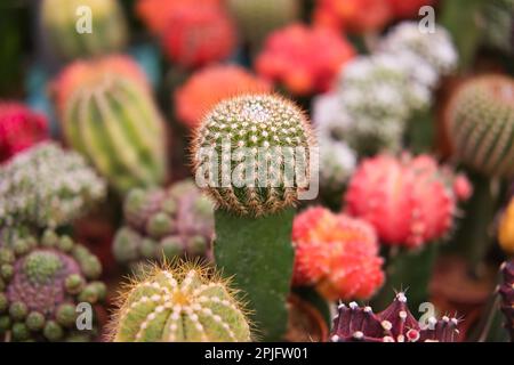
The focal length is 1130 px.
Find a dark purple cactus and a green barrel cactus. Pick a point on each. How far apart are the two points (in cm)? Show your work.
Dark purple cactus: at (390, 325), depth ≈ 34.1 cm
Green barrel cactus: at (256, 195), depth ≈ 36.5 cm
Difference in the image plane ≈ 5.6 cm
Depth difference = 36.5 − 34.1 = 2.4 cm
Distance = √(difference in the image plane² + depth difference²) = √(5.6² + 2.4²) = 6.1 cm
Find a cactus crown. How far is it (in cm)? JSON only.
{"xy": [179, 308], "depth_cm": 33.1}
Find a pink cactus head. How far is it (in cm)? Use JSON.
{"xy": [404, 199], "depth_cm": 43.0}
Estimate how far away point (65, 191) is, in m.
0.437
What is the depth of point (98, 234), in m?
0.522
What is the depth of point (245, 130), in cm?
35.9
